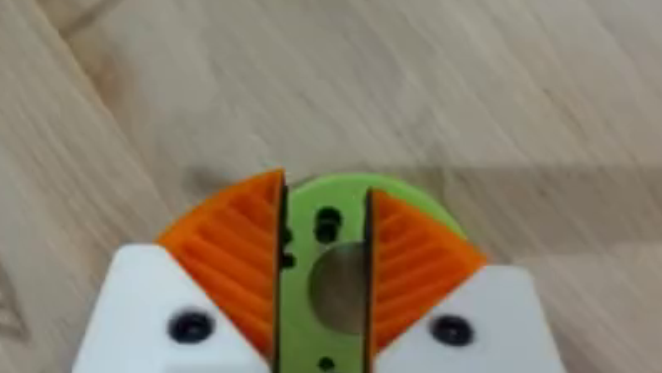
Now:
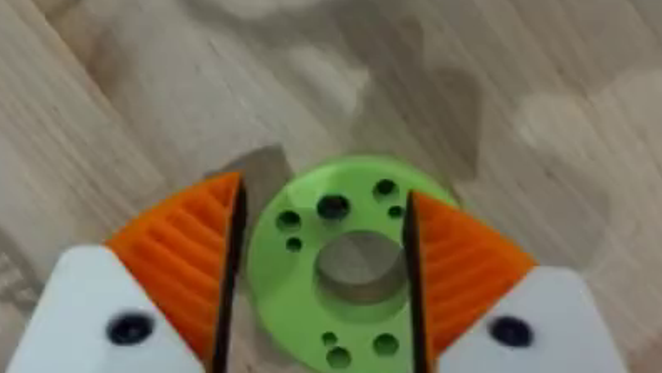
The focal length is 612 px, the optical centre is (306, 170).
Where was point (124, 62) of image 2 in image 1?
[129, 77]
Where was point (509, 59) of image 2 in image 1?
[498, 81]
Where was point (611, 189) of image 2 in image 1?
[605, 210]
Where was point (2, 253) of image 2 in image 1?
out of view
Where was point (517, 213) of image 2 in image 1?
[512, 232]
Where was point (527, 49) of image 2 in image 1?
[515, 72]
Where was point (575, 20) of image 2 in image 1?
[560, 47]
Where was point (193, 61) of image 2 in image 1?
[195, 77]
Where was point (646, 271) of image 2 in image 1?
[648, 297]
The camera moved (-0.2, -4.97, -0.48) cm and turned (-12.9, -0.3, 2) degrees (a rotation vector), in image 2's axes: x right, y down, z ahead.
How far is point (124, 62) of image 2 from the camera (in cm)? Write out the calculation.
Same point in image 1: (129, 77)
Lens distortion: small
With the camera's turn undone = (129, 77) rotated by (12.9, 0.3, -2) degrees = (116, -64)
Parallax in y = -64 − 62 = -126 px
Pixels from centre = -64 − 170 = -234 px
Depth = (focal length × move down − pixels from centre × move ahead) / parallax = (612 × (-4.97) − (-234) × (-0.48)) / (-126) = (-3041.64 − 112.32) / (-126) = -3153.96 / (-126) = 25.0 cm
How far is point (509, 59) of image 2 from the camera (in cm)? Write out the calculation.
Same point in image 1: (498, 81)
Lens distortion: small
With the camera's turn undone = (498, 81) rotated by (12.9, 0.3, -2) degrees = (508, -75)
Parallax in y = -75 − 59 = -134 px
Pixels from centre = -75 − 170 = -245 px
Depth = (focal length × move down − pixels from centre × move ahead) / parallax = (612 × (-4.97) − (-245) × (-0.48)) / (-134) = (-3041.64 − 117.6) / (-134) = -3159.24 / (-134) = 23.6 cm
